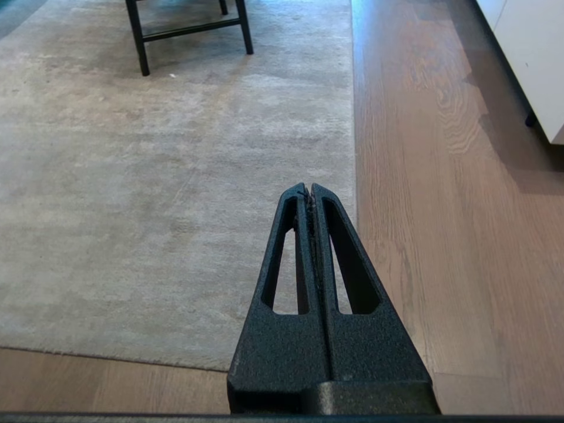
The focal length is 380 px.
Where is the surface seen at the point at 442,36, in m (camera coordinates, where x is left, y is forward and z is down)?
(-0.642, 1.532, -0.701)

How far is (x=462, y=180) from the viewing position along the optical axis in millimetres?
1032

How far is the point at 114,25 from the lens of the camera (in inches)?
64.83

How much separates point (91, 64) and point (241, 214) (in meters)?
0.97

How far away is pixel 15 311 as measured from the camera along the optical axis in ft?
2.66

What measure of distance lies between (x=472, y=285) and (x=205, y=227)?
631 mm

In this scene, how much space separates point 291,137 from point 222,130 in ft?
0.71

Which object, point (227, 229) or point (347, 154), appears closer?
point (227, 229)

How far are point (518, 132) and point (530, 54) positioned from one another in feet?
0.72

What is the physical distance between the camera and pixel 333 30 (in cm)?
156.7

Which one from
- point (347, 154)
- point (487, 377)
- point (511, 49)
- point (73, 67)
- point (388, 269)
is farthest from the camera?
point (73, 67)

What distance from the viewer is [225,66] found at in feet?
4.64

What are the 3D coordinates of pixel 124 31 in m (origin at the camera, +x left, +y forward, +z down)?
(0.672, 1.611, -0.767)

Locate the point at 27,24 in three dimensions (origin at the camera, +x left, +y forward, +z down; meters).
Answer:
(1.133, 1.673, -0.832)

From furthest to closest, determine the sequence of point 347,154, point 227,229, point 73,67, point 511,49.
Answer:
point 73,67
point 511,49
point 347,154
point 227,229

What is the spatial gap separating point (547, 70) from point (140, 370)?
3.952 feet

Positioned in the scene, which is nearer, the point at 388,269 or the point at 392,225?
the point at 388,269

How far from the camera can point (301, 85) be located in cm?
132.2

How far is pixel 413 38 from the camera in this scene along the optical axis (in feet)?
5.00

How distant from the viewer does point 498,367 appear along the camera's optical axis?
2.382 feet

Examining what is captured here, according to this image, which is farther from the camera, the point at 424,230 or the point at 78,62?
the point at 78,62

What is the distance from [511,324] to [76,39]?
182.1 centimetres

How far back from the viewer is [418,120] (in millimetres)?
1198
